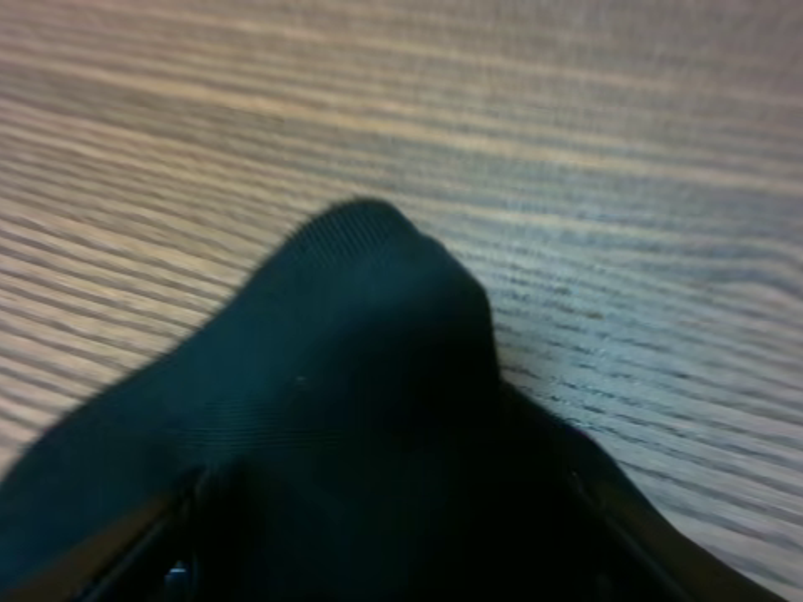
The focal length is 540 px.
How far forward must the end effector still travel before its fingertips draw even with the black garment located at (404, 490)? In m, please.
0.008 metres
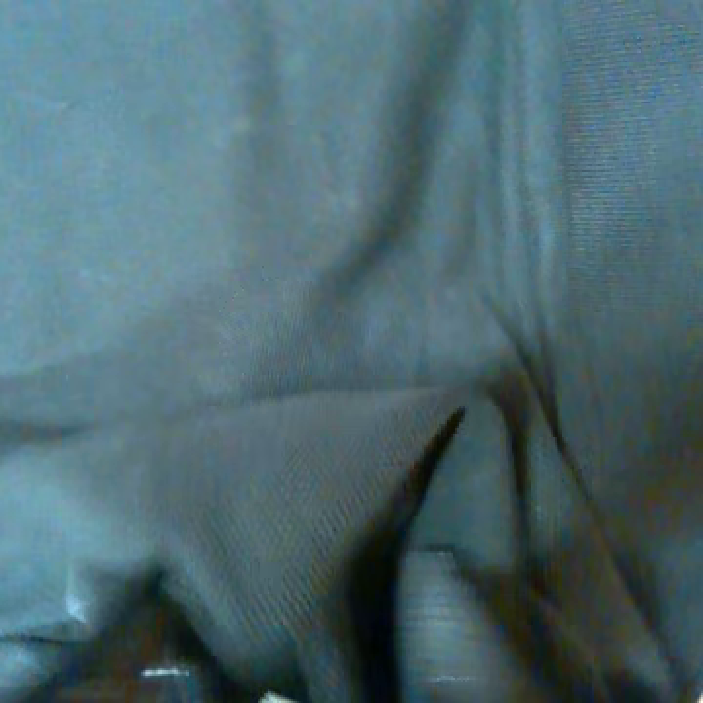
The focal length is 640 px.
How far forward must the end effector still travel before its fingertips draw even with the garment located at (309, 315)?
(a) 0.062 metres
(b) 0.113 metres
(a)
